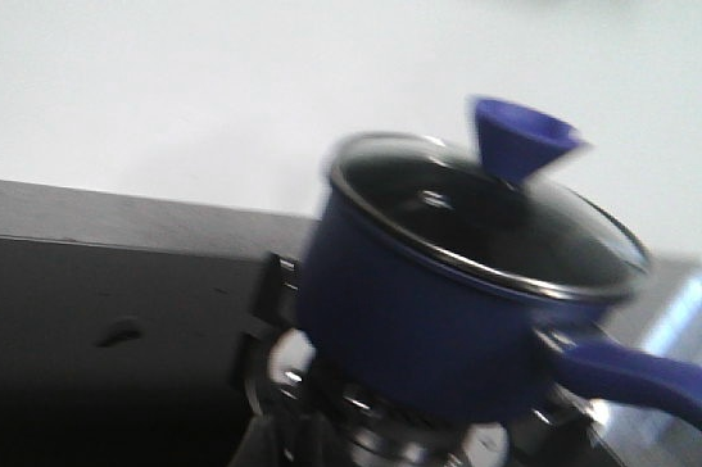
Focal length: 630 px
Starting at the pot at [461, 279] in the picture, would you move down or up to reach the blue knob?
(A) up
(B) down
(A)
Seen in this image, does the gripper lie left or right of the blue knob?
(A) right
(B) left
(B)
With a forward move of 0.3 meters, do the fingertips end up beyond where they'd be level with the blue knob?
(A) Yes
(B) No
(A)
To avoid the pot at [461, 279], does the gripper go right or left?
(A) right
(B) left
(B)
